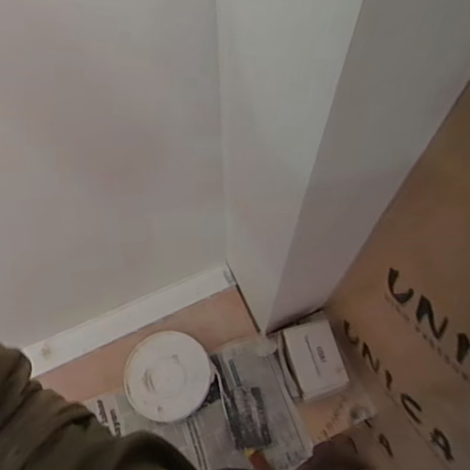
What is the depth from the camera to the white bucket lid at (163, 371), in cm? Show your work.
Edges: (169, 330), (169, 422)
True size across the line of sight ~ 19.0 cm
Size in the image = 422 - 330 = 92 px
Focal length ~ 480 px
Distance = focal length * true size / size in the image = 480 * 19.0 / 92 = 99.1 cm
